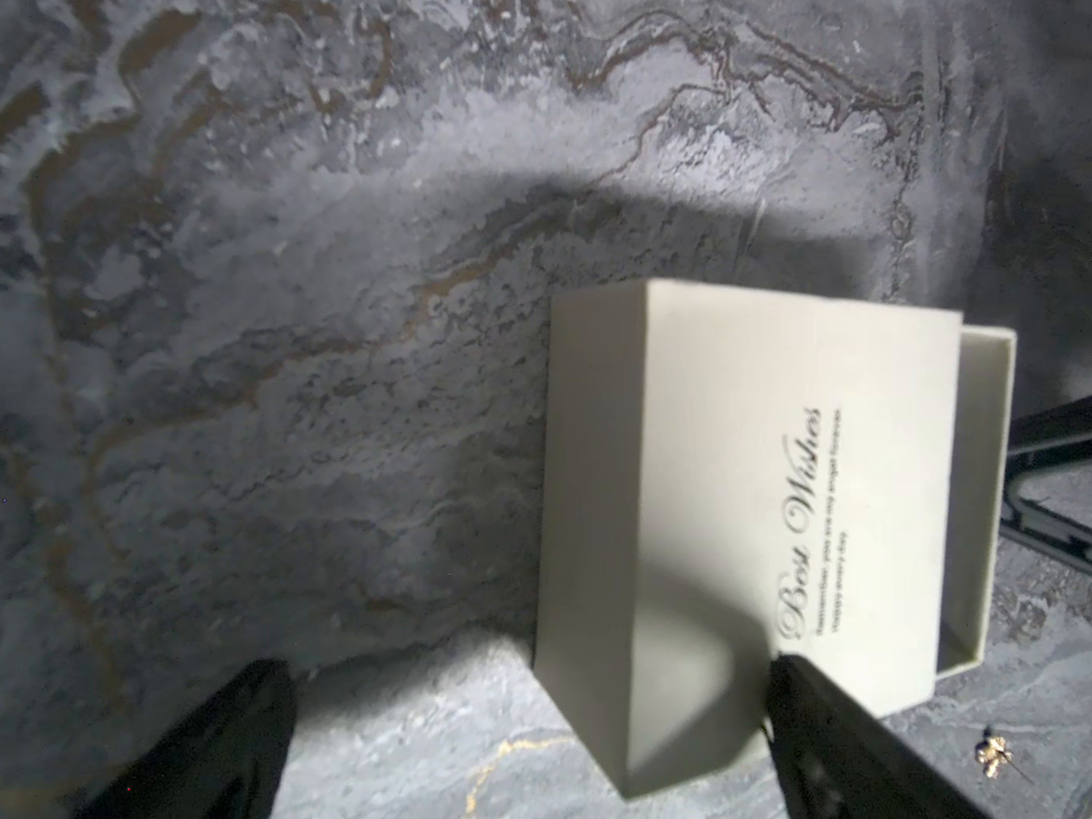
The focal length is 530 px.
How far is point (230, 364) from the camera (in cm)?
8.3
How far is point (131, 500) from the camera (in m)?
0.080
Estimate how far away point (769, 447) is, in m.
0.085
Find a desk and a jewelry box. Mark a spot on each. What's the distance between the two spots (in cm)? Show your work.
Desk: at (189, 353), depth ≈ 8.1 cm
Jewelry box: at (749, 476), depth ≈ 8.4 cm
Offset across the image ≈ 8.8 cm
Depth offset = 8.4 − 8.1 = 0.3 cm
Distance = √(offset across the image² + depth offset²) = √(8.8² + 0.3²) = 8.8 cm
